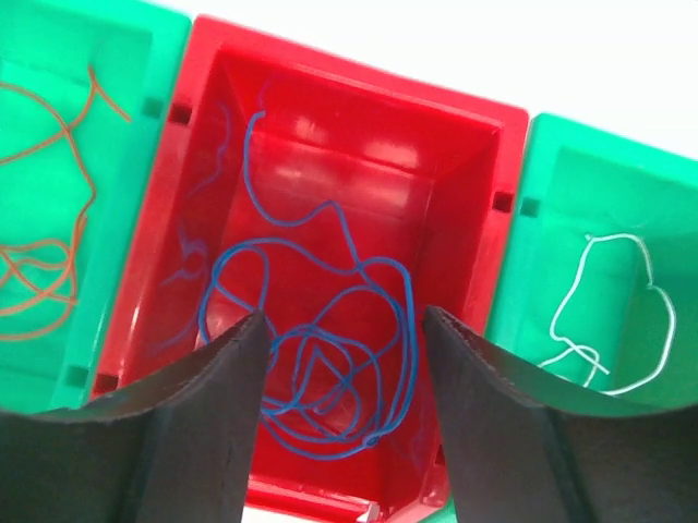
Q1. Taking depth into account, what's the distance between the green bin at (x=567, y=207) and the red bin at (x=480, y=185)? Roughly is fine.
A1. 7 centimetres

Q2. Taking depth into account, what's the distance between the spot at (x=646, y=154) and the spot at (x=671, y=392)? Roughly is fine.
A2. 11 centimetres

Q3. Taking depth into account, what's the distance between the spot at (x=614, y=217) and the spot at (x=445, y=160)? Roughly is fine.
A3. 9 centimetres

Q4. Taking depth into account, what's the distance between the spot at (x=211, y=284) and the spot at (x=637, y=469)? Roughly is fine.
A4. 18 centimetres

